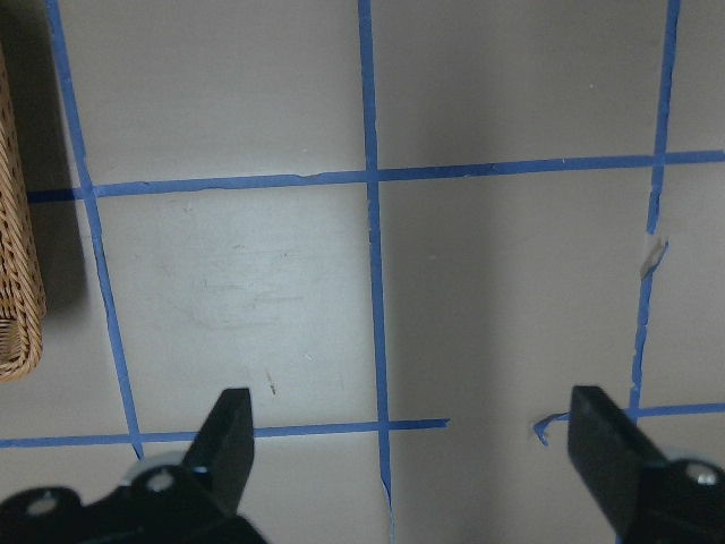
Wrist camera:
1. Tell me the distance from the viewpoint to the point at <543, 474>. Reply in plain English.
20.6 inches.
2. Tell me the distance from the viewpoint to the point at <513, 400>. Reply in plain English.
19.7 inches.
3. Tell me the distance from the viewpoint to the point at <71, 196>. Reply in plain English.
17.5 inches.
4. Tell me the distance from the viewpoint to the point at <60, 406>. Reply in plain English.
19.6 inches.
5. Tell me the distance from the viewpoint to the point at <425, 271>. Reply in plain English.
18.3 inches.
6. Tell me the distance from the viewpoint to the point at <638, 342>. Reply in plain English.
19.2 inches.
7. Compute the depth of the point at <82, 376> in camera coordinates. Reply in plain English.
I'd say 19.3 inches.
8. Between the point at <425, 271> and the point at <71, 196>, how far is it? Reply in plain English.
About 12.1 inches.
